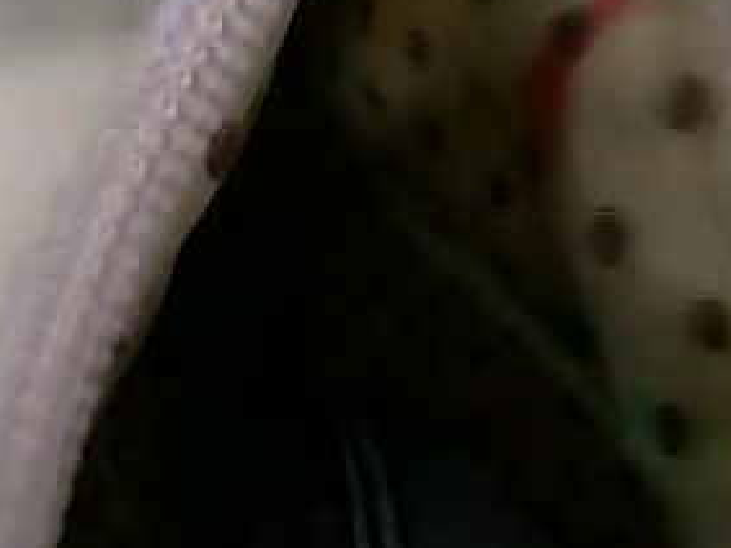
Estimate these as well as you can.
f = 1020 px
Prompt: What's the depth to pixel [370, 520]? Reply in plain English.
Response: About 2.6 in from the camera.

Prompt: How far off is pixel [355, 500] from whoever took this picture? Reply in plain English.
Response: Roughly 2.6 in from the viewpoint.

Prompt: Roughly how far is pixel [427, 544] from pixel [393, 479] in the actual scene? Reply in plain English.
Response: ~0.2 in

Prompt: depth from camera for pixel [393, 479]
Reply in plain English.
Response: Roughly 2.7 in from the viewpoint.

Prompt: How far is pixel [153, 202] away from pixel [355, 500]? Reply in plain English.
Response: ~0.9 in

